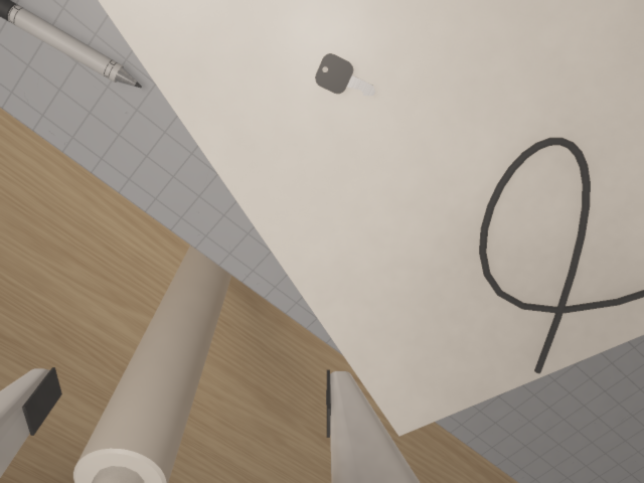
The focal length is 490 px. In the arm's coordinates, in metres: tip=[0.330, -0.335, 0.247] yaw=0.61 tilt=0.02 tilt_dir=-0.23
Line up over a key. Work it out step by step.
Key: at (340, 76)
Spot straight below the gripper: (270, 141)
Gap right in the picture: about 0.050 m
Gap up in the picture: about 0.047 m
Picture right, in the arm's axes = (cos(yaw), sin(yaw)) = (cos(0.61), sin(0.61)) = (0.820, 0.573)
Picture up, in the arm's axes = (-sin(yaw), cos(yaw)) = (-0.573, 0.820)
Move = gap right * picture right + gap up * picture up = 0.050 * (0.820, 0.573) + 0.047 * (-0.573, 0.820) = (0.014, 0.067) m
Goal = tip + move = (0.330, -0.335) + (0.014, 0.067) = (0.344, -0.268) m
Length of the move = sqrt(0.014^2 + 0.067^2) = 0.068 m
Lined up to begin with (within 0.02 m)? 0.068 >= 0.02, so no
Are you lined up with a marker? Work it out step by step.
Marker: at (64, 42)
Spot straight below the gripper: (270, 141)
Gap right in the picture: about -0.130 m
Gap up in the picture: about 0.067 m
Picture right, in the arm's axes = (cos(yaw), sin(yaw)) = (cos(0.61), sin(0.61)) = (0.820, 0.573)
Picture up, in the arm's axes = (-sin(yaw), cos(yaw)) = (-0.573, 0.820)
Move = gap right * picture right + gap up * picture up = -0.130 * (0.820, 0.573) + 0.067 * (-0.573, 0.820) = (-0.145, -0.020) m
Goal = tip + move = (0.330, -0.335) + (-0.145, -0.020) = (0.185, -0.355) m
Length of the move = sqrt((-0.145)^2 + (-0.020)^2) = 0.146 m
Lined up (within 0.02 m)? 0.146 >= 0.02, so no
